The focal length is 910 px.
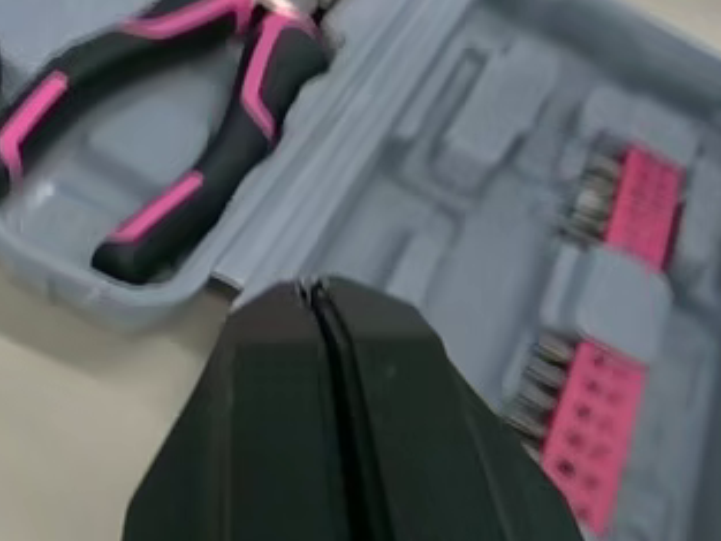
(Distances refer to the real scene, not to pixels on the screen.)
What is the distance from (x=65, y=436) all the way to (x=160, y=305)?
32mm

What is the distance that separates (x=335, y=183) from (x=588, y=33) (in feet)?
0.41

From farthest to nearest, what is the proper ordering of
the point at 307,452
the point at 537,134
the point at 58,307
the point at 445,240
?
the point at 537,134 > the point at 445,240 > the point at 58,307 > the point at 307,452

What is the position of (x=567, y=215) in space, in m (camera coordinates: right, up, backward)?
(0.054, 0.015, -0.247)

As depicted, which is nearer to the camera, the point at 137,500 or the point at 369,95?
the point at 137,500

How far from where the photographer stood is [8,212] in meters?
0.19

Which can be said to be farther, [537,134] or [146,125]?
[537,134]

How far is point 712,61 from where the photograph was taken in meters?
0.30

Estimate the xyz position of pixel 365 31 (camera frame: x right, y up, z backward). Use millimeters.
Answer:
(1, 68, -257)

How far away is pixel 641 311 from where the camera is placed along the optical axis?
224 mm

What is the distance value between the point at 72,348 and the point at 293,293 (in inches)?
4.36

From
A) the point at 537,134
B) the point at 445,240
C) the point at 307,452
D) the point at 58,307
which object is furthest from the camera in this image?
the point at 537,134

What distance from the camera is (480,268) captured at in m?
0.23

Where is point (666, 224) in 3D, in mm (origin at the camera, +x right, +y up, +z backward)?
(80, 12, -248)

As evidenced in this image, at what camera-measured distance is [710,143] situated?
0.29 metres

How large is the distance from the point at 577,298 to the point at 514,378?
0.088 feet

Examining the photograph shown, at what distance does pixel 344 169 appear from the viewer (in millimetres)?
219

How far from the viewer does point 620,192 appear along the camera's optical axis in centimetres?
25.1

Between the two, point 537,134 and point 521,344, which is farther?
point 537,134

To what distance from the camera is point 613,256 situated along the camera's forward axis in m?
0.23

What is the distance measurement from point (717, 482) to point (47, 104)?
17.0cm

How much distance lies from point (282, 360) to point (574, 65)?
0.795ft

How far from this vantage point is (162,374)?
188 millimetres
